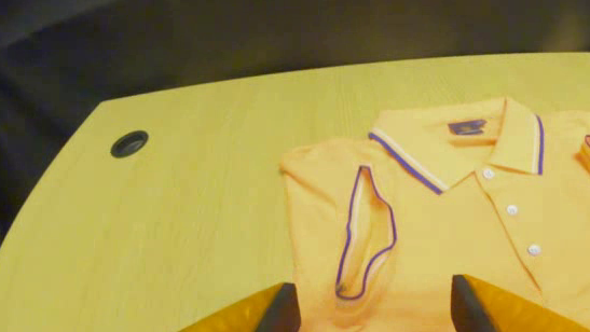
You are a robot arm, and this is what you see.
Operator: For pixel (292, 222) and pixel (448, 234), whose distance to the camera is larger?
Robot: Pixel (292, 222).
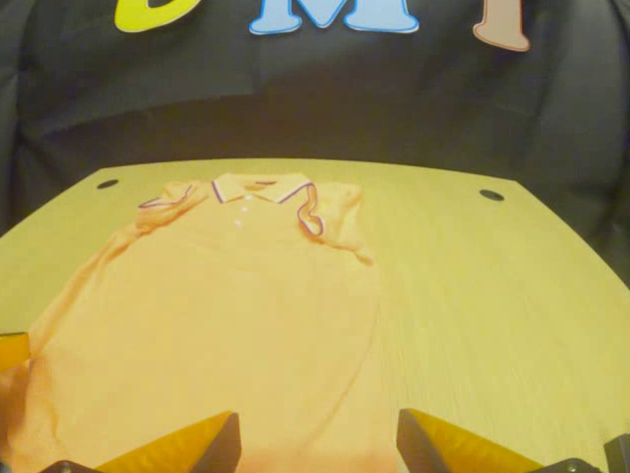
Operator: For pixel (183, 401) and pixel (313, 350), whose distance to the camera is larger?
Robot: Pixel (313, 350).
